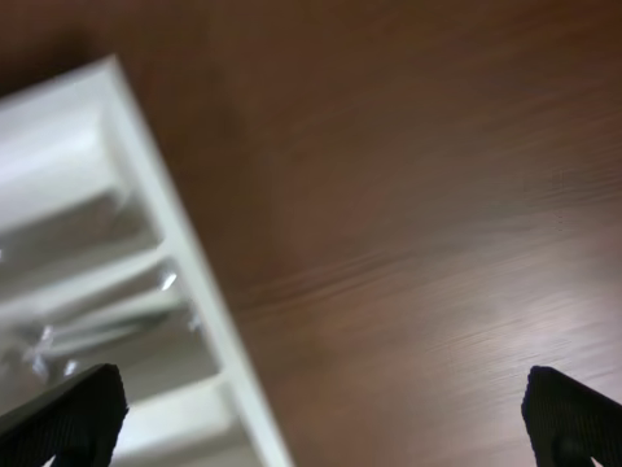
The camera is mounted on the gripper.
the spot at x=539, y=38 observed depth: 30.2 centimeters
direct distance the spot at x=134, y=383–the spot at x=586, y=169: 38.9 centimeters
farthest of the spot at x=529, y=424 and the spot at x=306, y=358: The spot at x=306, y=358
